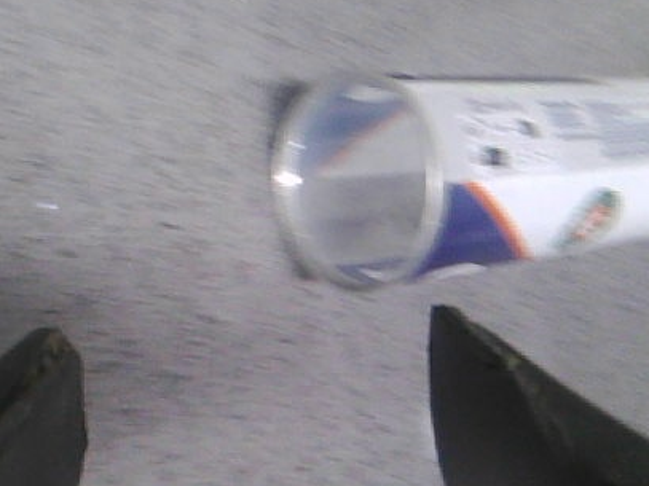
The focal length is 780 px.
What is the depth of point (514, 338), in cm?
33.5
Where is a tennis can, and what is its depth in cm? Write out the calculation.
Pixel: (581, 152)
Edge pixels: (504, 78), (504, 262)
Span in pixels = 262 − 78 = 184 px
Physical span ≈ 5.8 cm
Depth = focal length × physical span ÷ span in pixels = 780 × 5.8 ÷ 184 = 24.6 cm
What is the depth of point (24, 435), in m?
0.09
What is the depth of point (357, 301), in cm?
29.0
